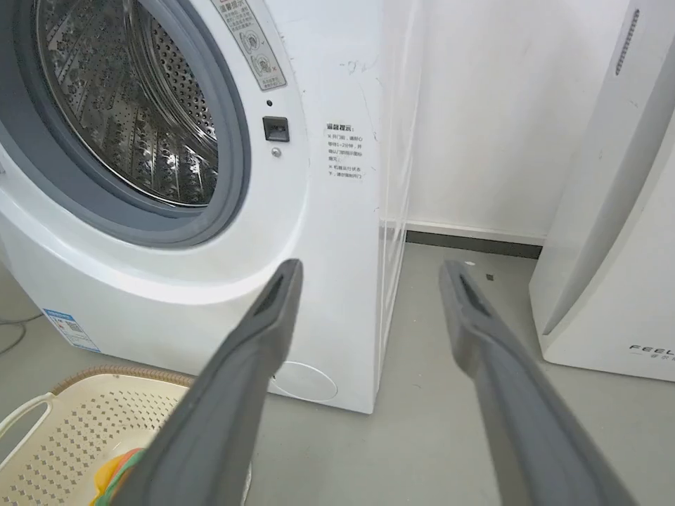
Distance, the surface at (593, 103) to the surface at (209, 270)?
Answer: approx. 30.0 inches
Check if the surface at (593, 103) is closer to camera than the surface at (127, 409). (yes/no)
Answer: no
The surface at (209, 270) and the surface at (483, 313): which one is nearer to the camera?
Answer: the surface at (483, 313)
Can you see whether the surface at (12, 237) or the surface at (494, 243) is farther from the camera?
Answer: the surface at (494, 243)
Find the depth of the surface at (602, 32).
Answer: approx. 22.3 inches
